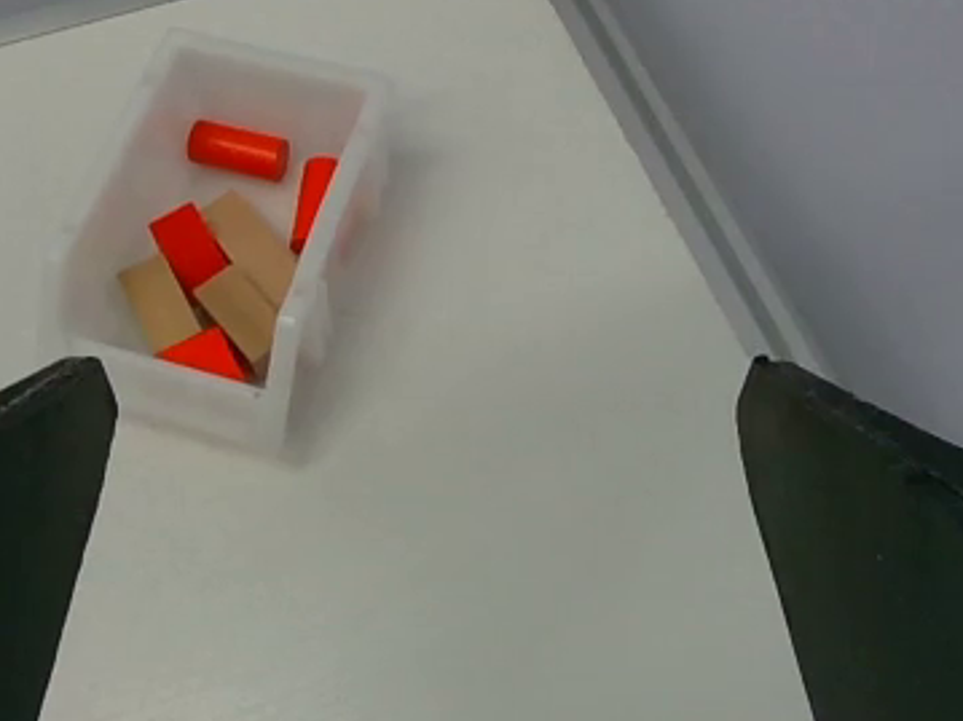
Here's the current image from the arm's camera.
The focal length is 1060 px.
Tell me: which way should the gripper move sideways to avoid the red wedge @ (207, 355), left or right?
right

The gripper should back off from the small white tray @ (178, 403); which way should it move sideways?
right

